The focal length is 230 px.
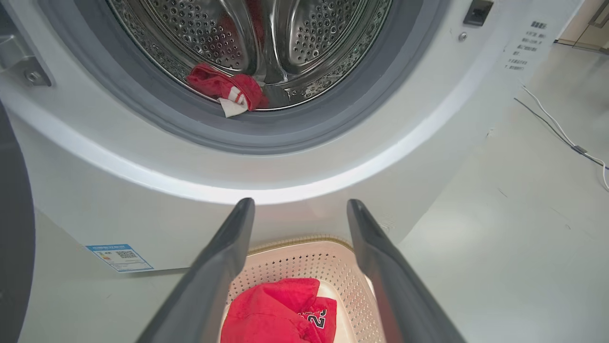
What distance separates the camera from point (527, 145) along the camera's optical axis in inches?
34.80

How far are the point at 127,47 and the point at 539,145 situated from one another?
1.297 meters

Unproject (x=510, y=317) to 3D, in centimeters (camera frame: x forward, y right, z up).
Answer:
(43.5, 40.4, -29.0)

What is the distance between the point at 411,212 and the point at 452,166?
11.2 cm

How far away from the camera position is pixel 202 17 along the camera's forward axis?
46.2 centimetres

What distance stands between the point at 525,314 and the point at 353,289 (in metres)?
0.379

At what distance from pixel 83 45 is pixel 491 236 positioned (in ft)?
2.627

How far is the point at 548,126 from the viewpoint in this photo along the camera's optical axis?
3.290 feet

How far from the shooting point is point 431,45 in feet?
0.689

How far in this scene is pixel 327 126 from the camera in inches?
10.06

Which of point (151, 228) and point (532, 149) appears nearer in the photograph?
point (151, 228)

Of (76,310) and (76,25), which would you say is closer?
(76,25)

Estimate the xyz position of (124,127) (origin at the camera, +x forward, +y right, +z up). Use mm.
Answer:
(224, -177, 40)

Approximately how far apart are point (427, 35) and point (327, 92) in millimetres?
121

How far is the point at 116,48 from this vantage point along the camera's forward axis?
19.2cm

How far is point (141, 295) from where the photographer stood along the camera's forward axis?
403 millimetres

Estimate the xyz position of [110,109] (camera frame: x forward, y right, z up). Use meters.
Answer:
(0.208, -0.179, 0.054)

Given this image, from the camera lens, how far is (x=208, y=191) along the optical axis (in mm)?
294

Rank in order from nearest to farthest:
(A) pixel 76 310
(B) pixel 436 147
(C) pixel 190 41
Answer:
1. (B) pixel 436 147
2. (A) pixel 76 310
3. (C) pixel 190 41

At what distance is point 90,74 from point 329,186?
0.269 m

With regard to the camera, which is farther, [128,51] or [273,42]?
[273,42]

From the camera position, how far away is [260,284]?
378mm

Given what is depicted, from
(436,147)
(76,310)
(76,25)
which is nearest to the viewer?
(76,25)
